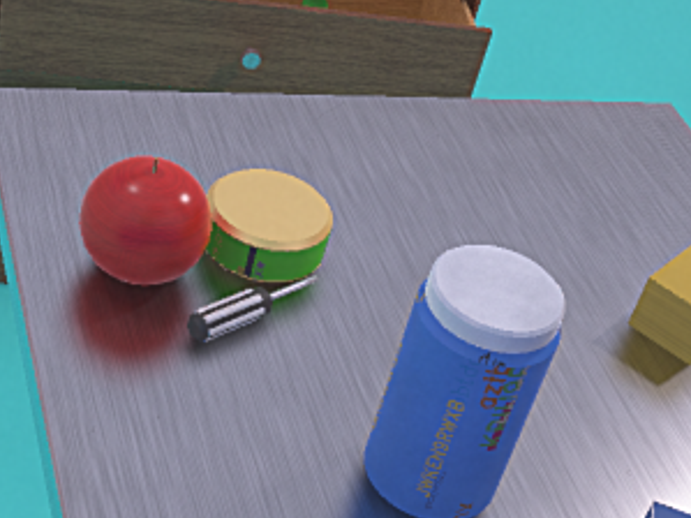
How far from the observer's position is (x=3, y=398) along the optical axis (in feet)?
6.894

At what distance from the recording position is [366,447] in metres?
0.832

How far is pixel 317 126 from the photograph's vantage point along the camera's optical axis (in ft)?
3.617

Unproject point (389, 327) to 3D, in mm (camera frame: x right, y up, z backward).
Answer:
(28, -44, -938)

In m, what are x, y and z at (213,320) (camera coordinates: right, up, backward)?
(-0.080, -0.037, -0.879)

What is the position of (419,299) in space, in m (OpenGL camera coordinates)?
(0.039, -0.021, -0.760)

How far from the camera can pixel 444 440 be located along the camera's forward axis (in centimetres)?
76.9

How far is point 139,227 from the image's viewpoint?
2.838 feet

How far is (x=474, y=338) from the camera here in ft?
2.395

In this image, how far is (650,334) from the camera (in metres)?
0.987

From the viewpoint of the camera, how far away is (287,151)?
3.501 ft

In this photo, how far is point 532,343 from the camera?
2.410 ft
